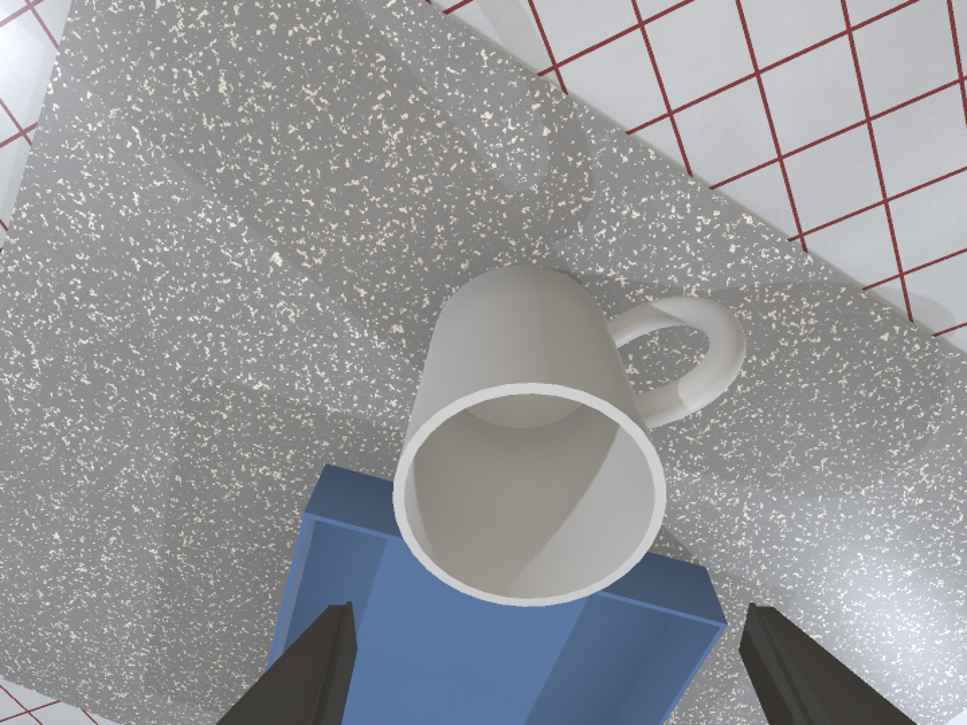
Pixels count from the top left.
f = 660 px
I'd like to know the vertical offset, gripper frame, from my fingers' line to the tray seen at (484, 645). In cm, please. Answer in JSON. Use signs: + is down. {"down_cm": 18.3}
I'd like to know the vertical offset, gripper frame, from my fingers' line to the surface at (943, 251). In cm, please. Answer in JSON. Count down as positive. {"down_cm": -1.9}
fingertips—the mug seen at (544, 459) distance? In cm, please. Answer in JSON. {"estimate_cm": 14.2}
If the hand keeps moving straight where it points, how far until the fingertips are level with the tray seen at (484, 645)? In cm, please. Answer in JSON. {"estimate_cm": 15.6}
